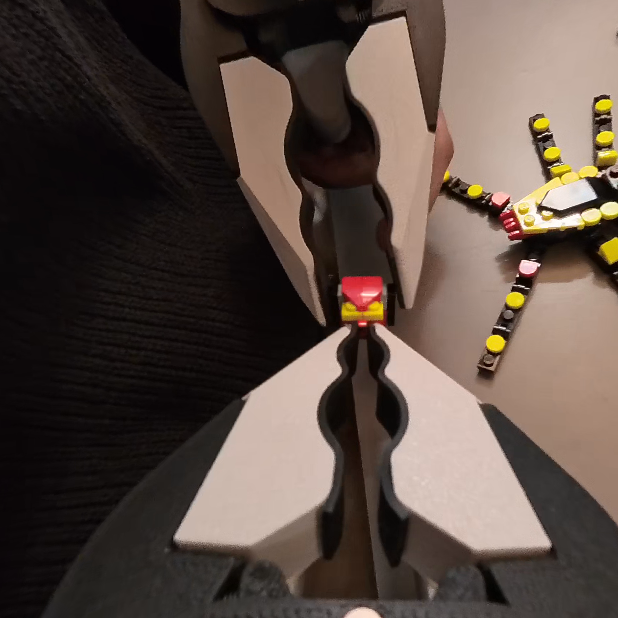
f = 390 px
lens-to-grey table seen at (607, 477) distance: 12.9 cm
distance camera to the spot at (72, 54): 20.6 cm
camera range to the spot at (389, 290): 15.8 cm
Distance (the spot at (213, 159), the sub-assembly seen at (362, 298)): 16.0 cm
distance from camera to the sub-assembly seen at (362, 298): 14.9 cm
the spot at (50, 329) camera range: 16.1 cm
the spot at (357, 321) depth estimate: 14.9 cm
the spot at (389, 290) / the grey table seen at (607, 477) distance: 11.2 cm
